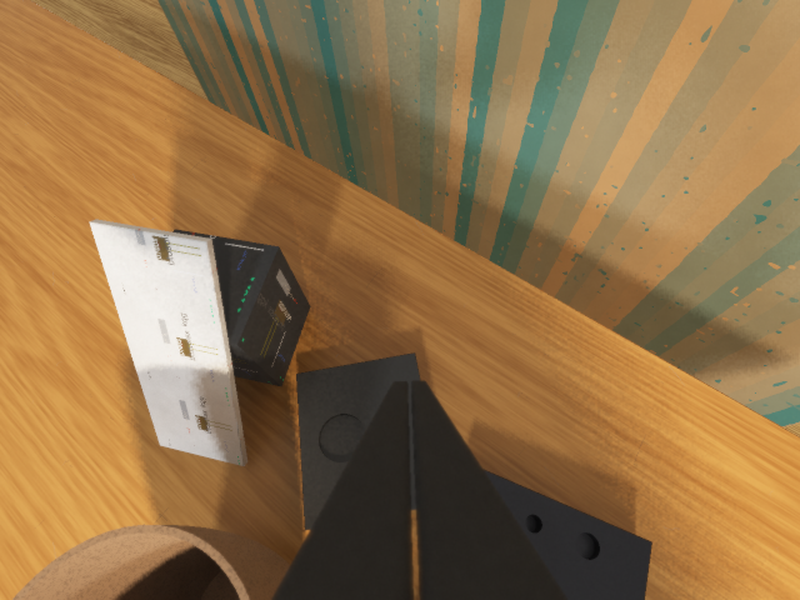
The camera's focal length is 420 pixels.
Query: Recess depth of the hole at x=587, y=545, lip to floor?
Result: approximately 0.3 in
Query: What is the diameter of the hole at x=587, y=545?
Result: approximately 0.5 in
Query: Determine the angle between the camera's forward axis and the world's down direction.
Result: approximately 28 degrees
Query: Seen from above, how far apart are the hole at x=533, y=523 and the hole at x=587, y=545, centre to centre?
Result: approximately 1.1 in
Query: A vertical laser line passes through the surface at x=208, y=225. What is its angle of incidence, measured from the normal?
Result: approximately 0 degrees
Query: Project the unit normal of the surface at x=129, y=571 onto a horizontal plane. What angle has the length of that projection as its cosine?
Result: approximately 6 degrees
